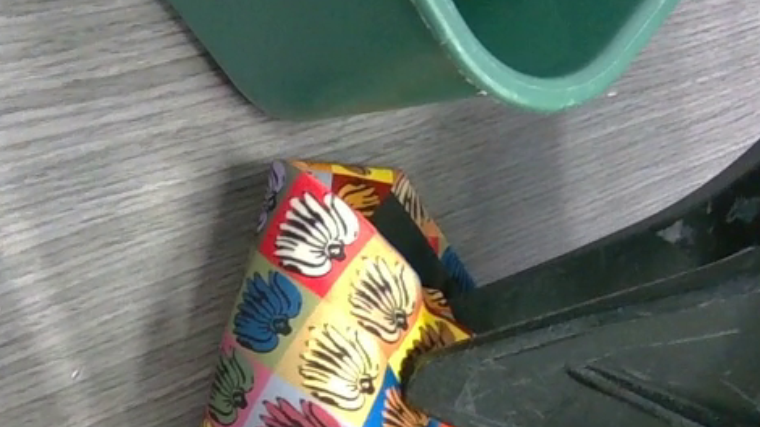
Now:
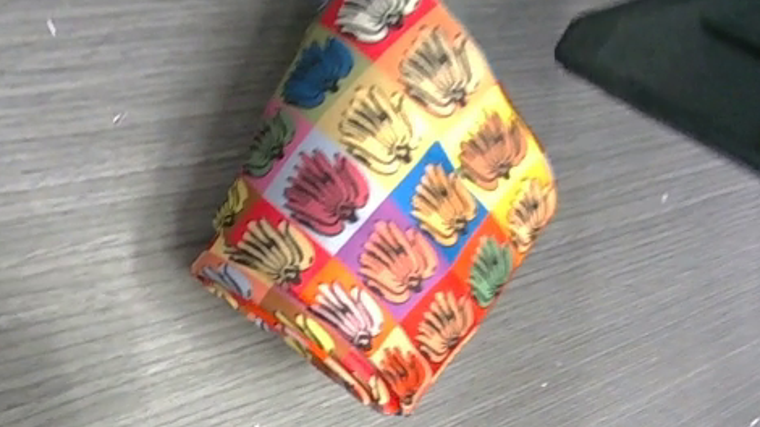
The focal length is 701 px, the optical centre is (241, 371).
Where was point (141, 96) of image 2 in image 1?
[99, 344]
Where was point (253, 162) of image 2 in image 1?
[217, 405]
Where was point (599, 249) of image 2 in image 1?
hidden
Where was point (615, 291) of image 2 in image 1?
hidden
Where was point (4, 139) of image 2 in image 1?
out of view
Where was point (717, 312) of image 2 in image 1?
out of view
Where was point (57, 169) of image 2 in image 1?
out of view
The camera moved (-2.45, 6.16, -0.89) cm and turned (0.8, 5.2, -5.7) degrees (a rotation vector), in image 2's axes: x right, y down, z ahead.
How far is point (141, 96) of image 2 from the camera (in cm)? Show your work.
Match in image 1: (99, 344)
Lens distortion: small
Corrected for the turn = (99, 344) rotated by (-0.8, -5.2, 5.7) degrees = (35, 336)
Parallax in y = 336 - 96 = 240 px
Pixels from centre = 336 - 371 = -35 px
Depth = (focal length · move down - pixels from centre · move ahead) / parallax = (701 · 6.16 - (-35) · (-0.89)) / 240 = (4318.16 - 31.15) / 240 = 4287.01 / 240 = 17.9 cm
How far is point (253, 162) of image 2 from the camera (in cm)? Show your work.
Match in image 1: (217, 405)
Lens distortion: small
Corrected for the turn = (217, 405) rotated by (-0.8, -5.2, 5.7) degrees = (149, 409)
Parallax in y = 409 - 162 = 247 px
Pixels from centre = 409 - 371 = 38 px
Depth = (focal length · move down - pixels from centre · move ahead) / parallax = (701 · 6.16 - 38 · (-0.89)) / 247 = (4318.16 - (-33.82)) / 247 = 4351.98 / 247 = 17.6 cm
